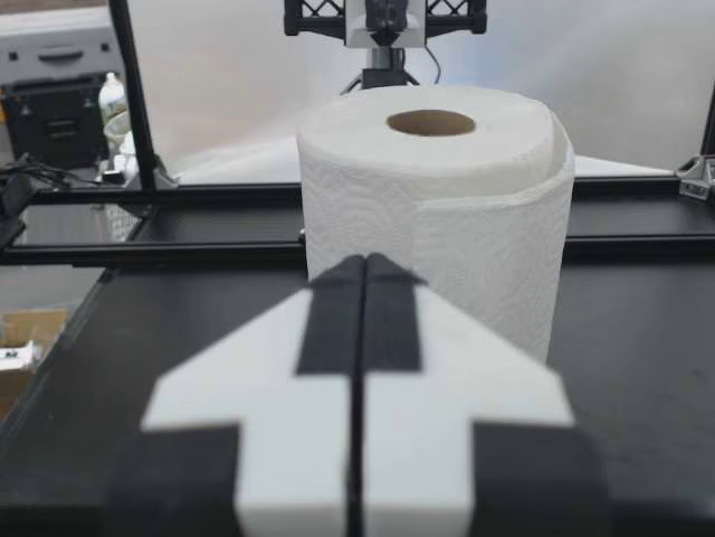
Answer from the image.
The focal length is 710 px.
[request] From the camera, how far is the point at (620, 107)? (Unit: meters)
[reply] 1.061 m
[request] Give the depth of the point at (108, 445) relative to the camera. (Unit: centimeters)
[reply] 55.5 cm
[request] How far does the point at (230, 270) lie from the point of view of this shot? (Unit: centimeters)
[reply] 80.8 cm
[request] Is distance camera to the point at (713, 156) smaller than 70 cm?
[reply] No
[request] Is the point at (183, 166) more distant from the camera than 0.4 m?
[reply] Yes
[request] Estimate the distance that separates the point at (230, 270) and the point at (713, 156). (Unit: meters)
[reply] 0.717 m
